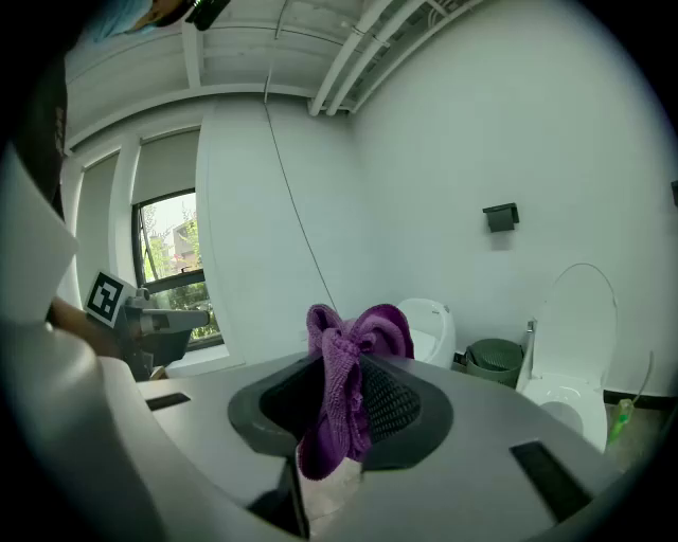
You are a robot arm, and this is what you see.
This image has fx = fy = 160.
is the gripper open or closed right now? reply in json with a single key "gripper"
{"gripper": "closed"}
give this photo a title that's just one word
bathroom
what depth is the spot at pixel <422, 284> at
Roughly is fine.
approx. 1.3 m
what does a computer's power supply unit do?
it converts electricity from the wall outlet into the lower dc voltages the computer's parts need.
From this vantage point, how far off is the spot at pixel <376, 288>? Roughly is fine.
approx. 1.6 m
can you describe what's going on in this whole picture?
it's a fisheye view of a white-walled bathroom, with a purple cloth at the gripper in the foreground. on the right there's a toilet with its lid up, a dark bin and a dark toilet paper holder on the wall. on the left there's a window with blinds and a device with a black and white square marker, and pipes run along the ceiling.
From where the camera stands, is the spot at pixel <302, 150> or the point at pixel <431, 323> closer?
the point at pixel <431, 323>
